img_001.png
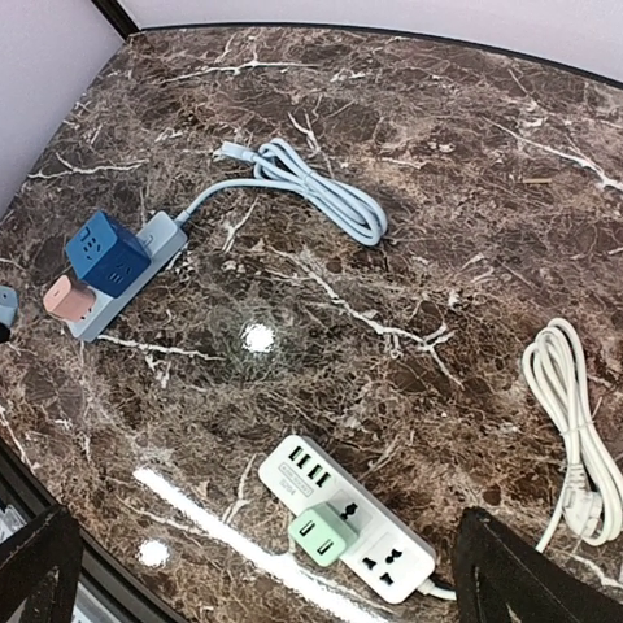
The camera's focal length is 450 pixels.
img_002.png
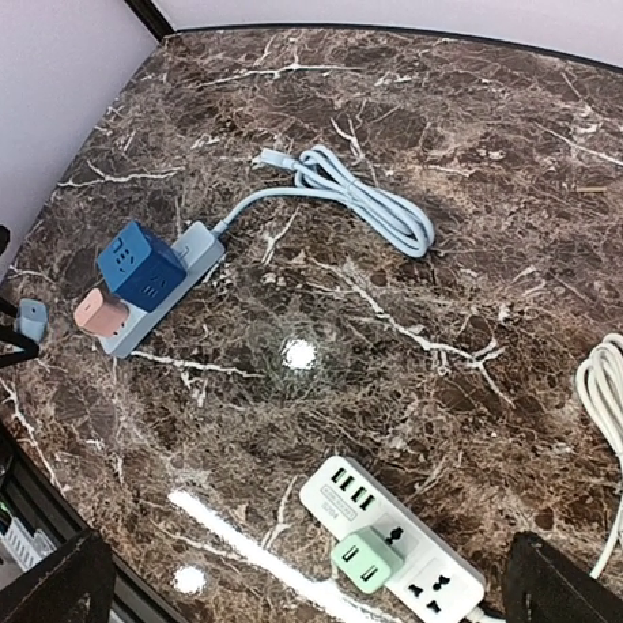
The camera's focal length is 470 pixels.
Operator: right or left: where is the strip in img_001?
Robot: Left.
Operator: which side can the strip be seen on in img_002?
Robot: Left.
